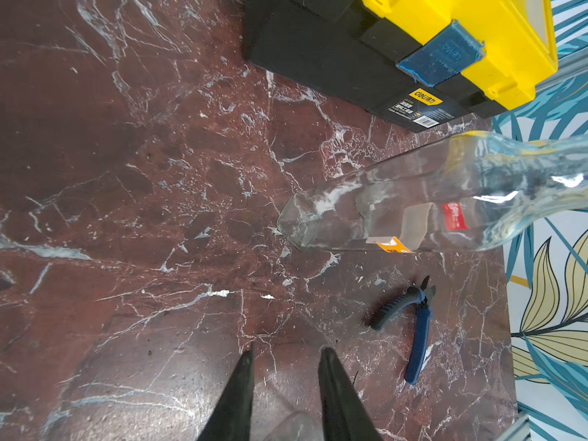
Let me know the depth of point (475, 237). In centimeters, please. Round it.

14 cm

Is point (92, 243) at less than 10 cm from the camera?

nope

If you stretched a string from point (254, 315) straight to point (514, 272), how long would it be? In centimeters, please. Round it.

70 cm

